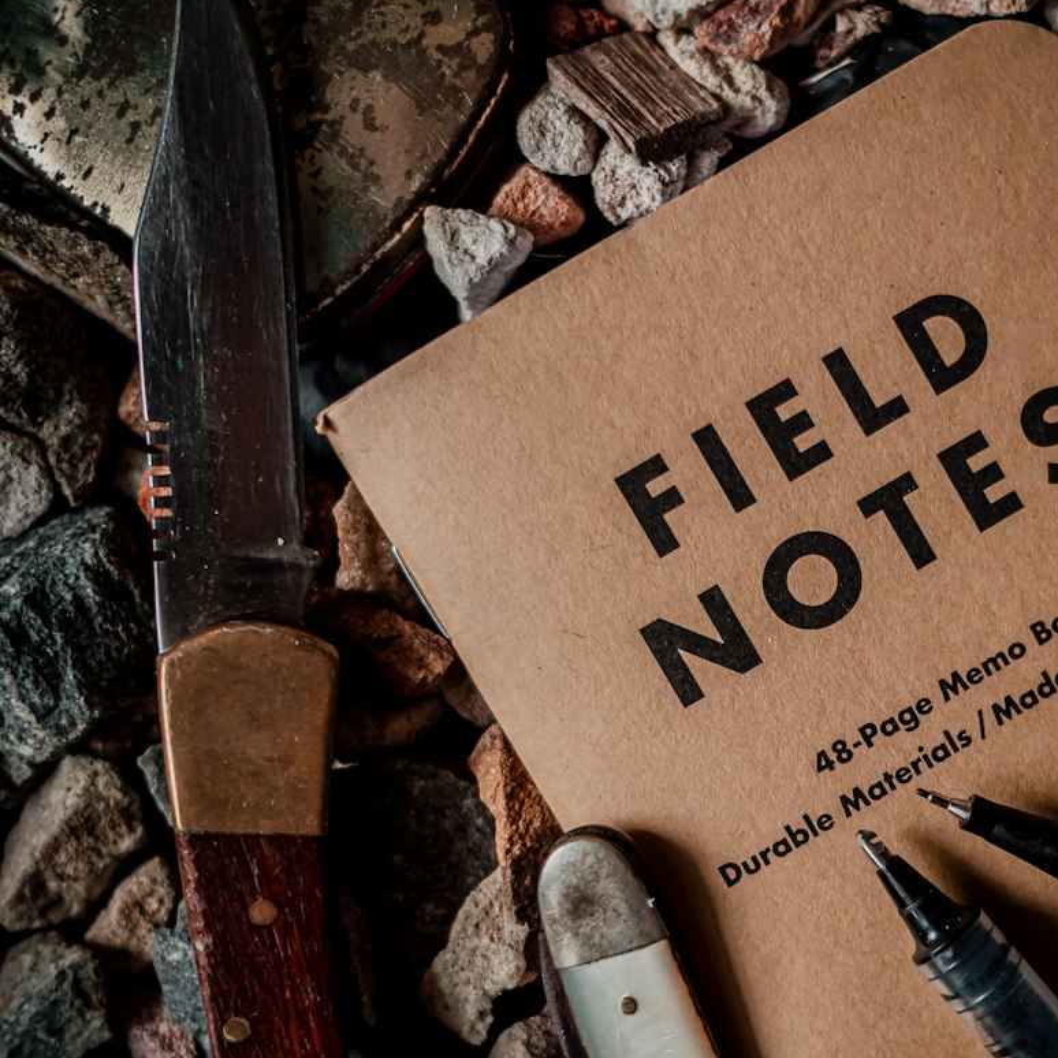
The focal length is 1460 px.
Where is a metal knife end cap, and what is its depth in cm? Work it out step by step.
Position in the image: (595, 900)
Endpoints: (582, 829), (606, 956)
Size in pixels = √((606 - 582)² + (956 - 829)²) = 129 px
Actual size ≈ 1.4 cm
Distance from the camera = focal length · actual size / size in pixels = 1460 · 1.4 / 129 = 15.8 cm
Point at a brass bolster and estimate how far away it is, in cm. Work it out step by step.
Position in the image: (249, 730)
Endpoints: (246, 621), (250, 834)
Size in pixels = √((250 - 246)² + (834 - 621)²) = 213 px
Actual size ≈ 2.3 cm
Distance from the camera = focal length · actual size / size in pixels = 1460 · 2.3 / 213 = 15.8 cm
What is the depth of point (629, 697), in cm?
15.9
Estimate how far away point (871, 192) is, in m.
0.161
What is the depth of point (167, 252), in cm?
15.8
